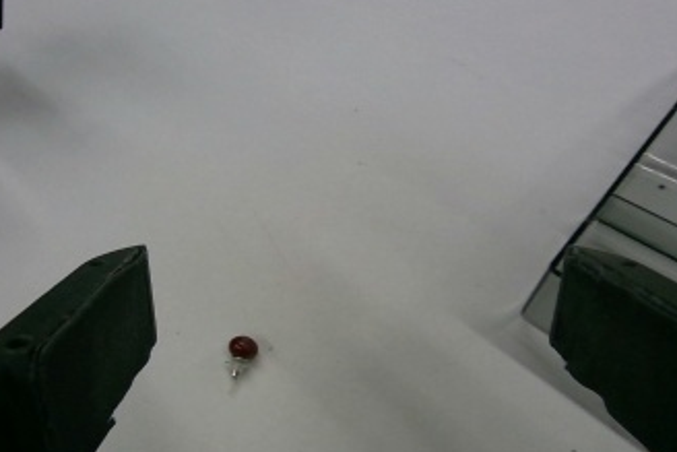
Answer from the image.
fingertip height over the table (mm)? about 71 mm
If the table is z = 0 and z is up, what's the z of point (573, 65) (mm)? about 0 mm
